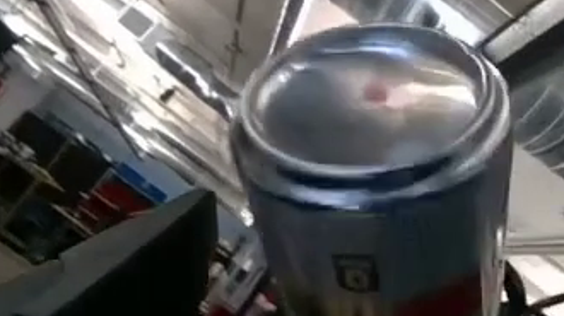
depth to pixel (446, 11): 2.1 m
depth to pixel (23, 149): 5.4 m
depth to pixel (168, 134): 5.4 m
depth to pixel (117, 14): 4.7 m
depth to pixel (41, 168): 5.4 m
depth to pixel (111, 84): 5.4 m
